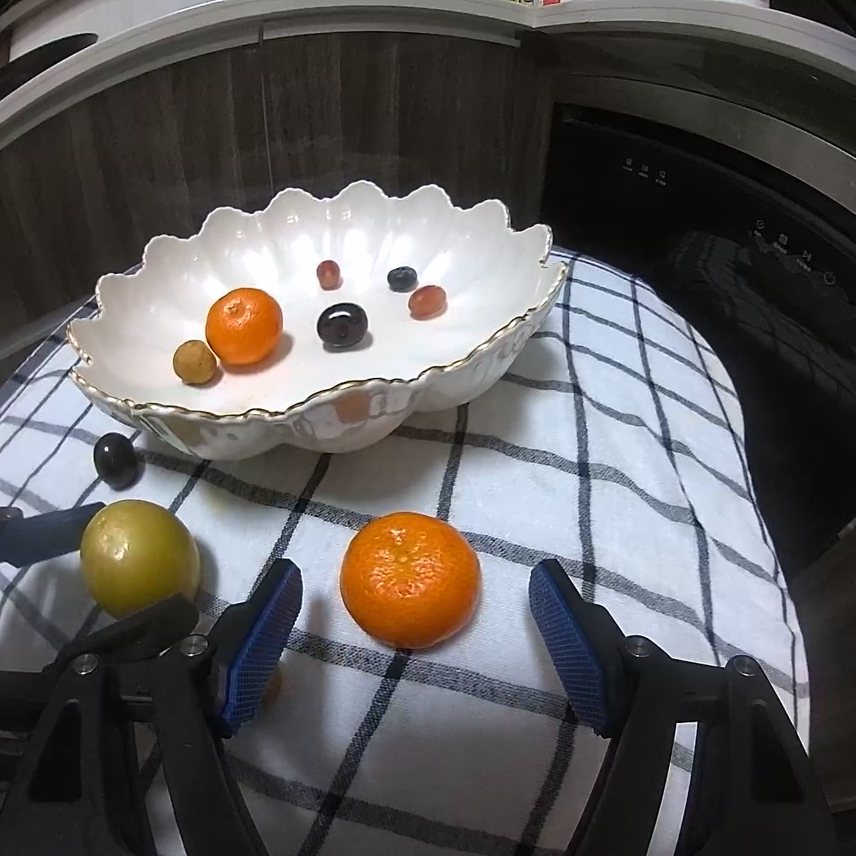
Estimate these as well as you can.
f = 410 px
**Question:** After trading the spots of the yellow-green round fruit at [140, 557] and the large orange at [411, 581], which way would the large orange at [411, 581] have moved in the picture, left or right?
**Answer:** left

**Question:** A box must be placed so both the yellow-green round fruit at [140, 557] and the large orange at [411, 581] are to its right in the image. Which one should it sit just beside, the large orange at [411, 581] or the yellow-green round fruit at [140, 557]?
**Answer:** the yellow-green round fruit

**Question:** If the picture were flipped upside down, would the yellow-green round fruit at [140, 557] be above the small yellow fruit at [191, 361]?
**Answer:** yes

**Question:** If two balls were rolled at equal speed straight from the camera, one to the small yellow fruit at [191, 361] and one to the yellow-green round fruit at [140, 557], which object would be hit later, the yellow-green round fruit at [140, 557] or the small yellow fruit at [191, 361]?
**Answer:** the small yellow fruit

**Question:** Should a planner that only sees the left half of the picture be able to grasp the small yellow fruit at [191, 361]?
**Answer:** yes

**Question:** If the image were mistakenly rotated a full 360 degrees, which side of centre would the small yellow fruit at [191, 361] land on, right or left?
**Answer:** left

